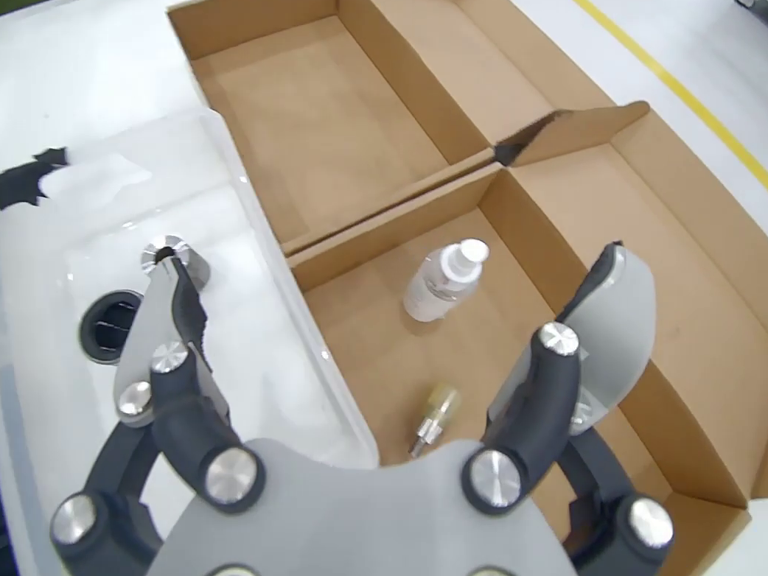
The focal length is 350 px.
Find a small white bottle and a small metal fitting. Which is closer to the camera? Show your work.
Small white bottle: pixel (444, 281), depth ≈ 22.8 cm
Small metal fitting: pixel (433, 416), depth ≈ 27.2 cm
Depths: 22.8 < 27.2
Answer: small white bottle
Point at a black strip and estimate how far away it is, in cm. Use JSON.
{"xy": [31, 183], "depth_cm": 25.1}
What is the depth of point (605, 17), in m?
1.51
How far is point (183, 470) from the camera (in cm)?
6.4
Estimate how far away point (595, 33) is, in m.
1.46
